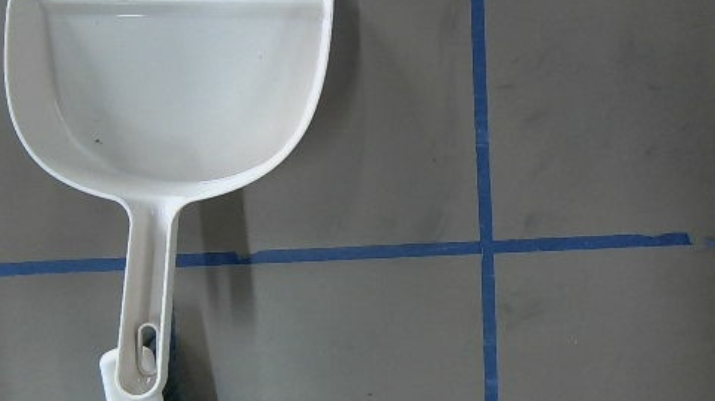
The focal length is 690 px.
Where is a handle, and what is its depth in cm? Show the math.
Pixel: (153, 223)
Endpoints: (140, 397), (153, 205)
Apparent span = sqrt((153 - 140)**2 + (397 - 205)**2) = 192 px
True span ~ 12.5 cm
Depth = focal length * true span / apparent span = 690 * 12.5 / 192 = 44.9 cm
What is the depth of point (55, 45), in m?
0.51
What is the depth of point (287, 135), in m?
0.51
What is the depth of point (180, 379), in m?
0.53
